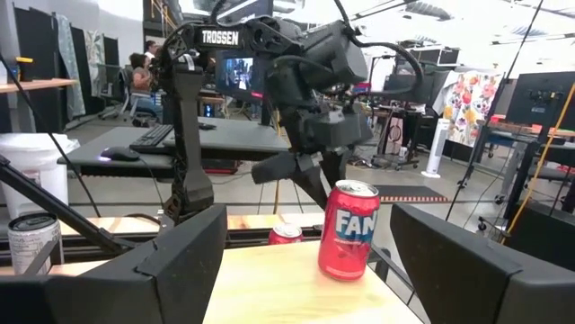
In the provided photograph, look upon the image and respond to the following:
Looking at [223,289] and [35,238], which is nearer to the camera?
[223,289]

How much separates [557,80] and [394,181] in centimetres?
206.7

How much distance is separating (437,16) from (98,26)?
594.4 cm

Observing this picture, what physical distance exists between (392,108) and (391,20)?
5.548 feet

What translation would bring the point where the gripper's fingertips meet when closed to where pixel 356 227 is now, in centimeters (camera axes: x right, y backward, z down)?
(8.0, -25.7, 6.2)

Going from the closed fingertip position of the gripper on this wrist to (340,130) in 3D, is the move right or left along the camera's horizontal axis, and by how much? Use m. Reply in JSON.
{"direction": "right", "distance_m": 0.060}

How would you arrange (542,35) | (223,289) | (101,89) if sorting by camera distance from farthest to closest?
(101,89), (542,35), (223,289)

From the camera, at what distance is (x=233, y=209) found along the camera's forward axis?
265.0 centimetres

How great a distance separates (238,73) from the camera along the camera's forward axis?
1135mm

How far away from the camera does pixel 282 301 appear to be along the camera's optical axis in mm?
334

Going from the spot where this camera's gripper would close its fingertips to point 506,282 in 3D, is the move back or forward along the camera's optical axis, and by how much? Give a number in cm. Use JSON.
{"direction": "back", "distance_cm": 5.2}

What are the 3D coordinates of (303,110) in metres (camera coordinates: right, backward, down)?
(0.025, -0.395, -0.072)

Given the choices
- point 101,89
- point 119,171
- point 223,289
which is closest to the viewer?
point 223,289

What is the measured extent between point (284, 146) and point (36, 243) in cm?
80.8

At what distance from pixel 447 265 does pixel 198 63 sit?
22.98 inches

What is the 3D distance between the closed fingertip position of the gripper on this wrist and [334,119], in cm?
26.8

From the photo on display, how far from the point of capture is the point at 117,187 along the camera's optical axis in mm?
2876

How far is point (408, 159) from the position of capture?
14.970 ft

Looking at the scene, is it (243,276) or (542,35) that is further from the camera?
(542,35)

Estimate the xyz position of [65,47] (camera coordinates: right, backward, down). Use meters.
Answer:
(-3.054, -3.982, -1.616)

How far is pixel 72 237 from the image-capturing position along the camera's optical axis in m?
0.598

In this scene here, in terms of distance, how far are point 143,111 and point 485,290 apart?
4.732m

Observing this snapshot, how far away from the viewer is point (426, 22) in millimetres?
4873

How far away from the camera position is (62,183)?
7.288ft

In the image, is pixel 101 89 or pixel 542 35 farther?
pixel 101 89

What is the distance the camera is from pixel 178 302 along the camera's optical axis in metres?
0.069

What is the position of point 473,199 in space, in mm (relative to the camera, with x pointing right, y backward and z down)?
(2344, -3550, 443)
